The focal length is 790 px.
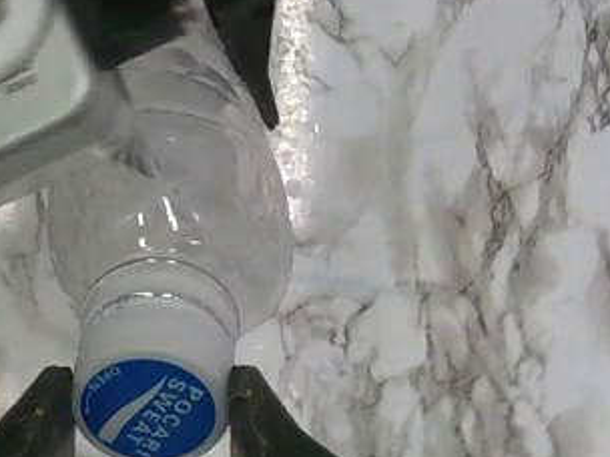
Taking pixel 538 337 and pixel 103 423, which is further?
pixel 538 337

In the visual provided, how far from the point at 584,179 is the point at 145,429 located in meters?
0.330

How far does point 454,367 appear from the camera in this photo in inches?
15.77

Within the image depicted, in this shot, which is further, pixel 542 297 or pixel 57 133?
pixel 542 297

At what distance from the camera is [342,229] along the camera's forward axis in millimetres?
397

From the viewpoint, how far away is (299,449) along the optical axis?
0.098 meters

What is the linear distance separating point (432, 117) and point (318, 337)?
0.122 meters

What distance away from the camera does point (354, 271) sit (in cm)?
39.6

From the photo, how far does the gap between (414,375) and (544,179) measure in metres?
0.116

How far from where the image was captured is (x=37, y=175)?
0.446ft

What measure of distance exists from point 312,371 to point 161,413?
26.2cm

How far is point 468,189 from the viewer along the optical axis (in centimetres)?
40.6

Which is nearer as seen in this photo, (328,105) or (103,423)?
(103,423)

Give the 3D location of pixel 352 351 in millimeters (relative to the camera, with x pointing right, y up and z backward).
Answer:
(22, -61, -394)

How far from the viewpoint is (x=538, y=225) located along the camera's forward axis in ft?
1.344

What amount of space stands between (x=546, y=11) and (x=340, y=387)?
0.696 ft

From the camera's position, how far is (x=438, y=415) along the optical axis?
0.398m

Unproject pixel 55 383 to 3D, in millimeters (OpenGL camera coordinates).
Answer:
(-40, -25, -122)

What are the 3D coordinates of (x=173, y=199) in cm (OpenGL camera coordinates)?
(-2.9, 0.6, -16.9)

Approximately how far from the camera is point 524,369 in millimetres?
405

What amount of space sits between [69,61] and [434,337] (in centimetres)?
30.6
